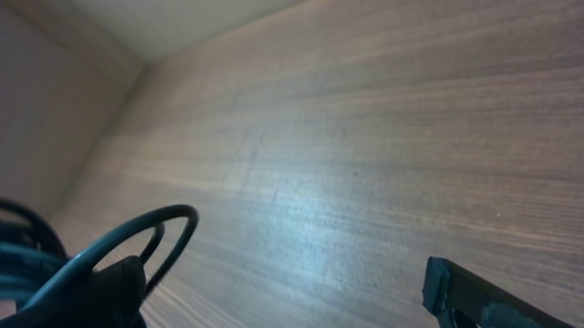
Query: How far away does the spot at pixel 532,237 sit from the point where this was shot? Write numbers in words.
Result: twenty centimetres
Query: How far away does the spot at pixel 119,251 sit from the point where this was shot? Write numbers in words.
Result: forty-eight centimetres
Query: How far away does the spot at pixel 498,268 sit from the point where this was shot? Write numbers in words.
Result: twenty centimetres
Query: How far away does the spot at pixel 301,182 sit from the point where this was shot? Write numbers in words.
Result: thirty-three centimetres
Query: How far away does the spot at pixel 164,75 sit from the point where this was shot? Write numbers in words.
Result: seventy-seven centimetres
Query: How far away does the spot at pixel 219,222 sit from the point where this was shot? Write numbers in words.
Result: thirty-eight centimetres
